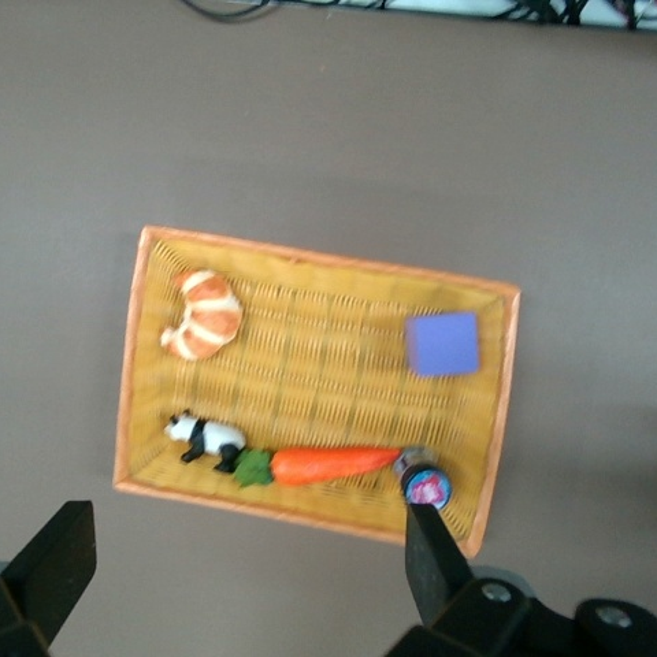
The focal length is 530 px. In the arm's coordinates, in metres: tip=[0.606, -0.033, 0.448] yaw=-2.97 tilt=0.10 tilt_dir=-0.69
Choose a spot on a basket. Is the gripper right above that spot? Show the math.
Basket: at (314, 372)
Where the gripper would land: (300, 382)
Error right in the image ≈ 0.015 m
Error up in the image ≈ 0.012 m
Image right, in the arm's axes = (cos(yaw), sin(yaw)) = (cos(-2.97), sin(-2.97)) = (-0.985, -0.171)
Image up, in the arm's axes = (-sin(yaw), cos(yaw)) = (0.171, -0.985)
Move = error right × image right + error up × image up = 0.015 × (-0.985, -0.171) + 0.012 × (0.171, -0.985) = (-0.013, -0.014) m
New position = tip + move = (0.606, -0.033) + (-0.013, -0.014) = (0.593, -0.047) m
Distance to move = √((-0.013)² + (-0.014)²) = 0.019 m
Lined up (within 0.02 m)? 0.019 < 0.02, so yes
